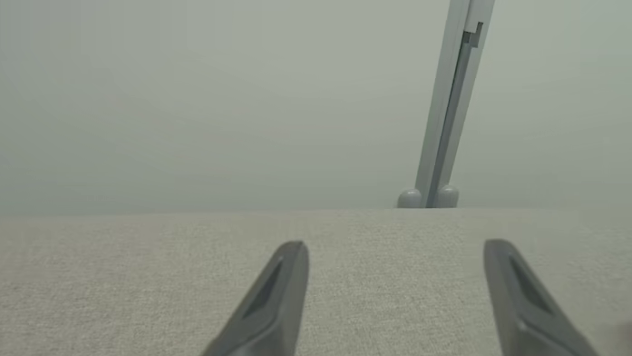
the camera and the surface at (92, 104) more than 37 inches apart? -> No.
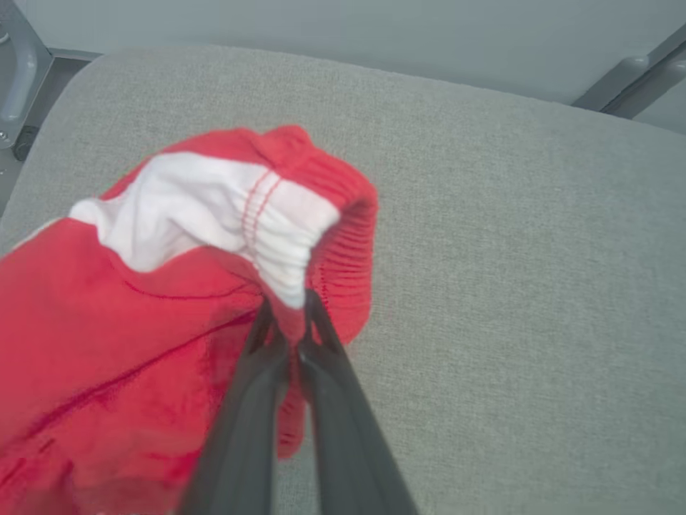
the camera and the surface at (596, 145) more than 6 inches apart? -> Yes.
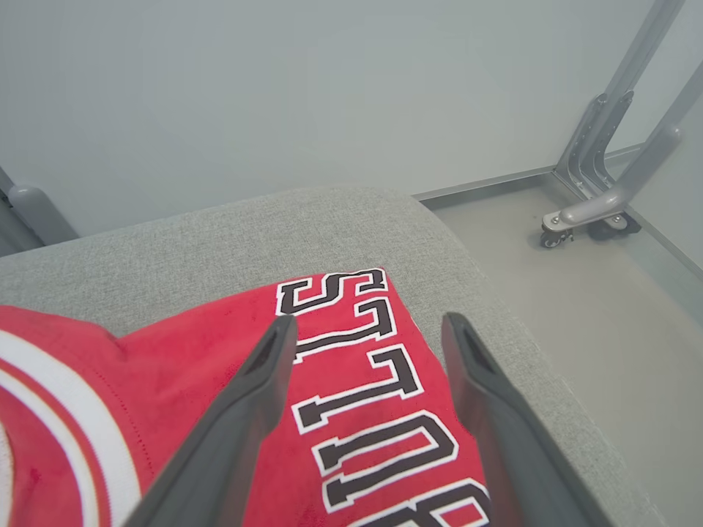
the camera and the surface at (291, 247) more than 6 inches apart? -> Yes.
